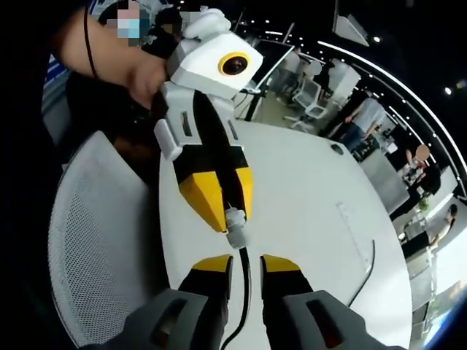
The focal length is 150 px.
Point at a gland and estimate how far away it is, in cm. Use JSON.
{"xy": [235, 227], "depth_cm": 11.3}
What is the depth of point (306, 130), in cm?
269.1
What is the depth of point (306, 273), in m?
0.30
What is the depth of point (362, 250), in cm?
40.0
